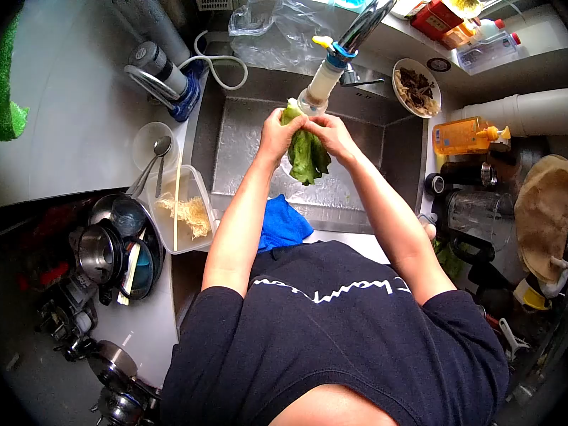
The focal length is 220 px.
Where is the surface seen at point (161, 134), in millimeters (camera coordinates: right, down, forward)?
(-286, -179, 427)

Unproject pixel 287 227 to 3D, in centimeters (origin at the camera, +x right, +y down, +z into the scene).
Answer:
(0.7, 3.2, 48.6)

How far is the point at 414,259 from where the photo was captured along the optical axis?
0.285m

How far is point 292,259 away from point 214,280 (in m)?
0.146

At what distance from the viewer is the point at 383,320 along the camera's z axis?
188mm

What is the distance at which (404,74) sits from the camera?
1.473 ft

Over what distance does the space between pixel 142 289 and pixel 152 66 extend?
0.457 meters

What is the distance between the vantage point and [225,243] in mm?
320

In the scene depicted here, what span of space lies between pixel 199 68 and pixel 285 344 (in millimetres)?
547

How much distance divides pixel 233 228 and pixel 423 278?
290 millimetres

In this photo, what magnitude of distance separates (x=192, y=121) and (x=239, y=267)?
34.8 centimetres

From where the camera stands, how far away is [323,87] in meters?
0.242

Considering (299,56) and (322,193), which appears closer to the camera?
(299,56)

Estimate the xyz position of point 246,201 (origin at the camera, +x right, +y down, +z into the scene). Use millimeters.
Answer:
(-60, -19, 347)

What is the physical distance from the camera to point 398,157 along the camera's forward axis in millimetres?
816

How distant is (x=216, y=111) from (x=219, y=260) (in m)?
0.514

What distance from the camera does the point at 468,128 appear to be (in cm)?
37.3

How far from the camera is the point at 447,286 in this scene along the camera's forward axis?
8.51 inches

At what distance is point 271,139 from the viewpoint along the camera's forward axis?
14.24 inches
